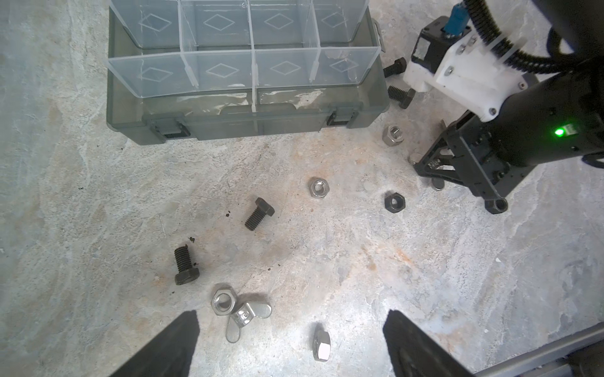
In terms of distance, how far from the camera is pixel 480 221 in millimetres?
279

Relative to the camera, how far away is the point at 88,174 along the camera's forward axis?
24.0cm

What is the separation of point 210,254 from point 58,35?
325 mm

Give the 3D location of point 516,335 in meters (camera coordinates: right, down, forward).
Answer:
(0.273, 0.153, 0.256)

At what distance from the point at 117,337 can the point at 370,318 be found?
270 millimetres

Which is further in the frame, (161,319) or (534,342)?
(534,342)

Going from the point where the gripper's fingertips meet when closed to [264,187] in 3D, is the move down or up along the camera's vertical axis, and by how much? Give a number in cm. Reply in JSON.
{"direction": "up", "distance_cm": 6.5}

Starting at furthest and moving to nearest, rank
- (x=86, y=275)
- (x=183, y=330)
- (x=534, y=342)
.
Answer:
1. (x=534, y=342)
2. (x=86, y=275)
3. (x=183, y=330)

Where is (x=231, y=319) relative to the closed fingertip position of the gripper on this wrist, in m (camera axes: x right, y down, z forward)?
(-0.062, 0.065, 0.127)

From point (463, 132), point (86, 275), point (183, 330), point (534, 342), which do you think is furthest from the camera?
point (534, 342)

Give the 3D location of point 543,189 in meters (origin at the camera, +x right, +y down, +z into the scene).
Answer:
(0.355, -0.014, 0.298)

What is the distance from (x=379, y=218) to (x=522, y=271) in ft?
0.649

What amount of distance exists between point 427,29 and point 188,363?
0.287 metres

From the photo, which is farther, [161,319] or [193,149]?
[193,149]

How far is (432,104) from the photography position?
306mm

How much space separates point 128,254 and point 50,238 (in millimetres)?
82

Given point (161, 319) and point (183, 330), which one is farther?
point (161, 319)

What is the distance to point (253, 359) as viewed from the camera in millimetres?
224

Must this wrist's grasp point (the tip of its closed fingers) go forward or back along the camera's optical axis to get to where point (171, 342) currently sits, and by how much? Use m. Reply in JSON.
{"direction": "back", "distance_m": 0.022}

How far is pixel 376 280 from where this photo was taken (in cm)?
25.1

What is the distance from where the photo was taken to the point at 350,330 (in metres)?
0.238

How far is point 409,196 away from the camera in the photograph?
276 mm

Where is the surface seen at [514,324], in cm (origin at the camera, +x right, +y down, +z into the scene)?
(27.2, 14.2, 25.8)

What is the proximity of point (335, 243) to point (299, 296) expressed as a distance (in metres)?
0.071

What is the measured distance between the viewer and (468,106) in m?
0.190

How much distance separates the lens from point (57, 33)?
26.7 cm

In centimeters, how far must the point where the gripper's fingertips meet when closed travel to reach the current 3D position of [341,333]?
17.7
